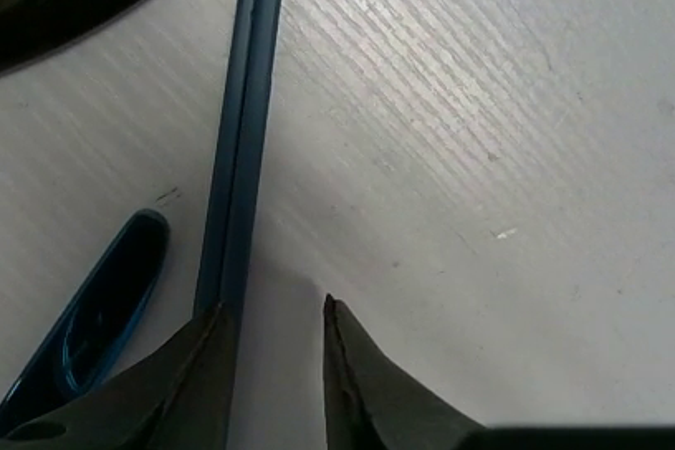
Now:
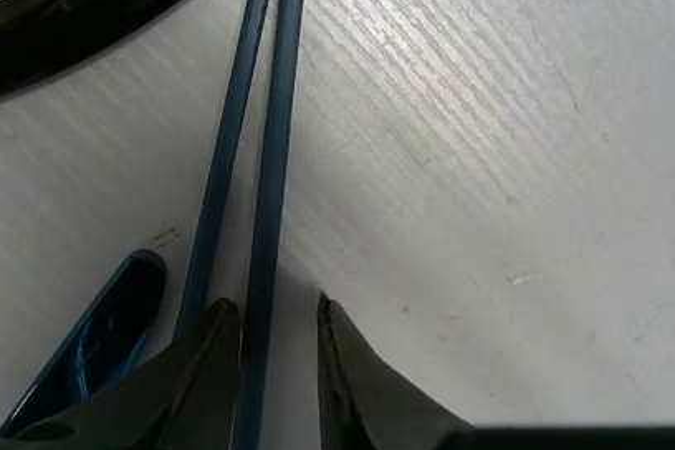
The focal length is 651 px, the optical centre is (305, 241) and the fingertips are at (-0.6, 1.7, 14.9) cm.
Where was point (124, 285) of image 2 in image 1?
[129, 242]
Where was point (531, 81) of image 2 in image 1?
[506, 44]
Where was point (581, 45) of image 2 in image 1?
[552, 8]
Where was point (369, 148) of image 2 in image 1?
[356, 109]
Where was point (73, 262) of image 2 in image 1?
[81, 221]
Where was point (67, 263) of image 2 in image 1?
[74, 222]
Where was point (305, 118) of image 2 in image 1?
[295, 82]
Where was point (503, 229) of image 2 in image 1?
[486, 185]
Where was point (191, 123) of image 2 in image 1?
[189, 89]
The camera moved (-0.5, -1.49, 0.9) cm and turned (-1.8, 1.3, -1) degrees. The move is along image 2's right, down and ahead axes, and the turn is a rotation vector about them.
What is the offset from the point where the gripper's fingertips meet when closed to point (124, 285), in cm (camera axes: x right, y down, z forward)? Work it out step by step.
Match in image 1: (129, 242)
Lens distortion: small
With the camera's turn undone = (129, 242) rotated by (1.8, -1.3, 1) degrees = (113, 218)
Parallax in y = 218 − 285 = -67 px
Pixels from centre = 218 − 241 = -23 px
Depth = (focal length × move down − pixels from centre × move ahead) / parallax = (651 × (-1.49) − (-23) × 0.9) / (-67) = (-969.99 − (-20.7)) / (-67) = -949.29 / (-67) = 14.2 cm
Right of the camera = (x − centre x) × depth / focal length = (124 − 305) × 14.2 / 651 = -3.9 cm
Down from the camera = (y − centre y) × depth / focal length = (285 − 241) × 14.2 / 651 = 1.0 cm
From the fingertips = (right, down, depth) − fingertips = (-3.9, 1.0, 14.2) − (-0.6, 1.7, 14.9) = (-3.3, -0.7, -0.7) cm
Would closing now pinch that exact spot? maybe
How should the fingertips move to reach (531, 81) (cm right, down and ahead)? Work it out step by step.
Match in image 1: (506, 44)
Lens distortion: small
With the camera's turn undone = (506, 44) rotated by (1.8, -1.3, 1) degrees = (495, 26)
Parallax in y = 26 − 81 = -55 px
Pixels from centre = 26 − 241 = -215 px
Depth = (focal length × move down − pixels from centre × move ahead) / parallax = (651 × (-1.49) − (-215) × 0.9) / (-55) = (-969.99 − (-193.5)) / (-55) = -776.49 / (-55) = 14.1 cm
Right of the camera = (x − centre x) × depth / focal length = (531 − 305) × 14.1 / 651 = 4.9 cm
Down from the camera = (y − centre y) × depth / focal length = (81 − 241) × 14.1 / 651 = -3.5 cm
From the fingertips = (right, down, depth) − fingertips = (4.9, -3.5, 14.1) − (-0.6, 1.7, 14.9) = (5.5, -5.2, -0.8) cm
Would closing now pinch that exact spot? no
